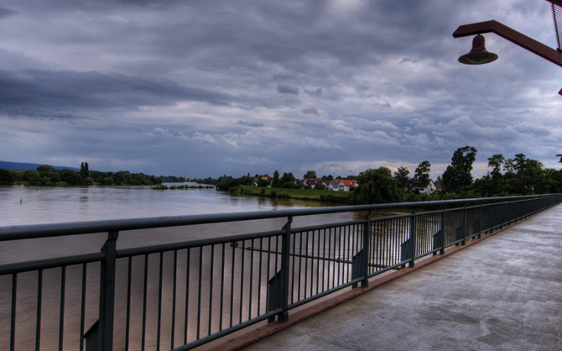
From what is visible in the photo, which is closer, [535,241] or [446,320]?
[446,320]

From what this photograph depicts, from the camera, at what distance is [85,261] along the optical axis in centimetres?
244

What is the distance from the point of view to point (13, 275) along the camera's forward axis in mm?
2329

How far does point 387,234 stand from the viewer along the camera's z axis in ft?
21.3

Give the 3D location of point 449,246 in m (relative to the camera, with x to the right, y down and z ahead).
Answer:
(3.57, 1.51, 8.71)

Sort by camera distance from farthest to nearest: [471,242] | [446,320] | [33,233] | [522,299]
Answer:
[471,242] → [522,299] → [446,320] → [33,233]

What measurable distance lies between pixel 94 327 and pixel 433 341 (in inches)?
104

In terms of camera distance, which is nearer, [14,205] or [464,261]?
[464,261]

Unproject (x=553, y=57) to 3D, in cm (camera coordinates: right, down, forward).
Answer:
(464, -199, 711)

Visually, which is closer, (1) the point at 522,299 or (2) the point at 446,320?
(2) the point at 446,320

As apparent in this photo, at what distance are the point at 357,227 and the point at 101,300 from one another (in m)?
3.81

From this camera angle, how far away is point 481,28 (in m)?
8.15

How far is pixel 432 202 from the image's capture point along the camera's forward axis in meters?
6.94

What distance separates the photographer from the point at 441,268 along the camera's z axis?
6619mm

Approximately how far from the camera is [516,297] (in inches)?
194

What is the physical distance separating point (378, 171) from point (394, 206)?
66.0 metres

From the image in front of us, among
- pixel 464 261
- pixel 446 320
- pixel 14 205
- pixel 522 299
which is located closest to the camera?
pixel 446 320

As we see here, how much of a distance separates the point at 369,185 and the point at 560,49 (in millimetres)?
61597

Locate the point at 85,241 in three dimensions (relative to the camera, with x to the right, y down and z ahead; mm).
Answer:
(-25083, 8718, 56923)

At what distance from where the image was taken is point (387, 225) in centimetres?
629

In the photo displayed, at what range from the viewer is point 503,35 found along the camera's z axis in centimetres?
798

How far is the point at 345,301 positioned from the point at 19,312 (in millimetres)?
21326

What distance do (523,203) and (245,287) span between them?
16368mm
